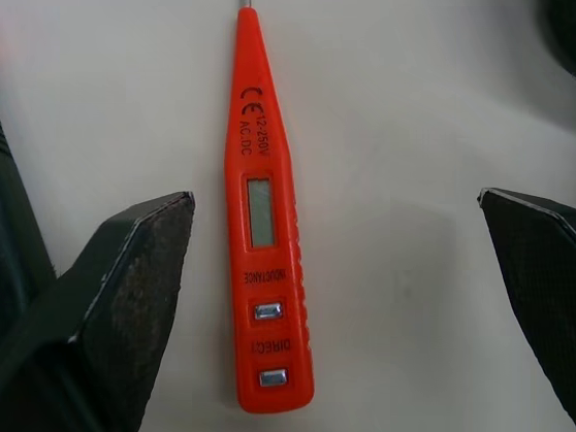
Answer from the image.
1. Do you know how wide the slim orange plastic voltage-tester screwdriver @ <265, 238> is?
roughly 1.7 centimetres
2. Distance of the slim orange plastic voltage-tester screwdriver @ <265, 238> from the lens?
roughly 10.0 centimetres
